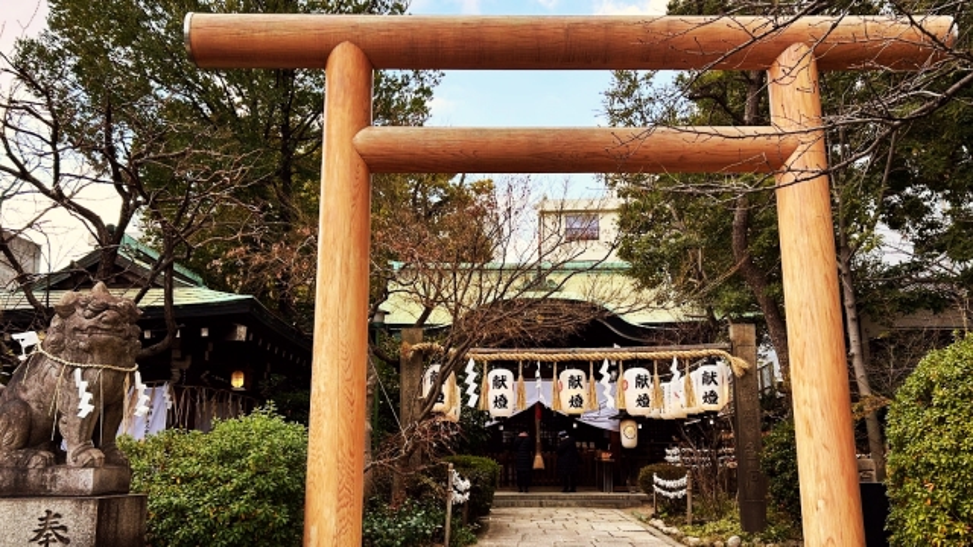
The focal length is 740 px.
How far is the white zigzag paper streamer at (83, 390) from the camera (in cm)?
467.2
